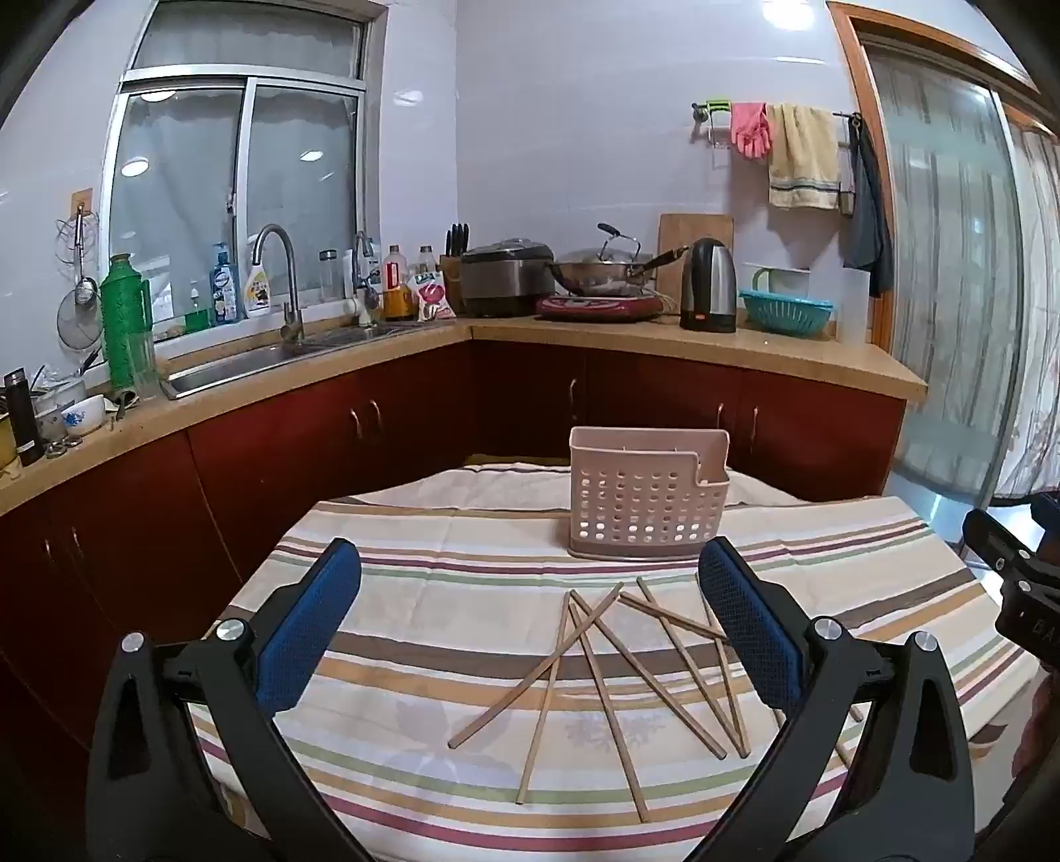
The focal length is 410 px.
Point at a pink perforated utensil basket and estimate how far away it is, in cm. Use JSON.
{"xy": [649, 492], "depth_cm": 42.5}
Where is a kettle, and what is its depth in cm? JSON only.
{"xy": [708, 288], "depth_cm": 86.0}
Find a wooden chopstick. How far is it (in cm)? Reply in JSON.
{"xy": [531, 677], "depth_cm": 31.2}
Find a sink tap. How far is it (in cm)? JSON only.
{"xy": [292, 330], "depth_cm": 104.9}
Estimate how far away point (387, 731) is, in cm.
25.3
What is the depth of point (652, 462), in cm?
41.0
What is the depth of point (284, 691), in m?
0.063
